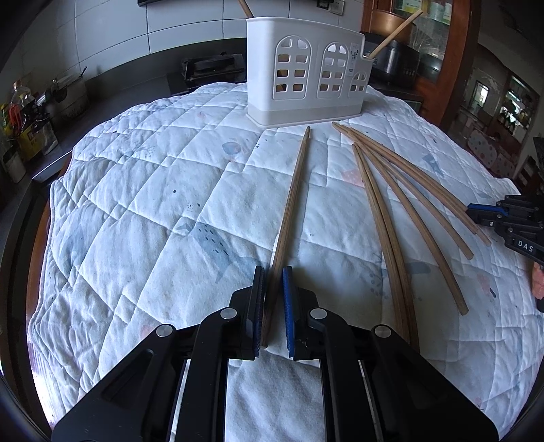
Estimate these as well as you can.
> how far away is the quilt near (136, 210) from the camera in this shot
15.7 centimetres.
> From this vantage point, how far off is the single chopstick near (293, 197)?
16.8 centimetres.
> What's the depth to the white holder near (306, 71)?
20.3 centimetres.
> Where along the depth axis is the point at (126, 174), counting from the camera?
18.7 centimetres.
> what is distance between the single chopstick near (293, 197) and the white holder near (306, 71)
16.4 centimetres.
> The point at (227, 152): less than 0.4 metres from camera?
Yes.
